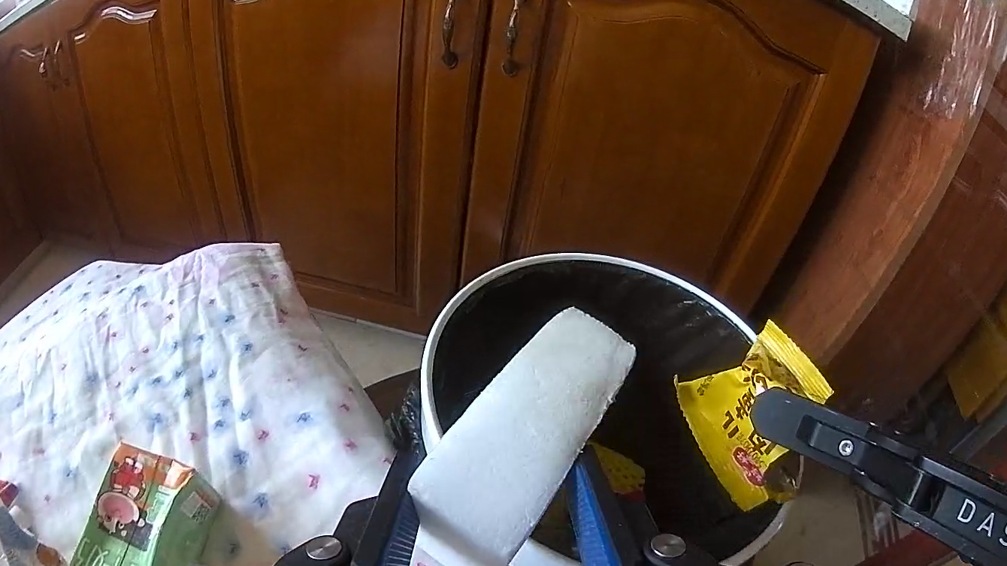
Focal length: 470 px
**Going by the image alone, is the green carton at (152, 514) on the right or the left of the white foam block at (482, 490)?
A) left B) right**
A) left

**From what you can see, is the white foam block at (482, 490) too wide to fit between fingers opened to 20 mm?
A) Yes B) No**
A) Yes

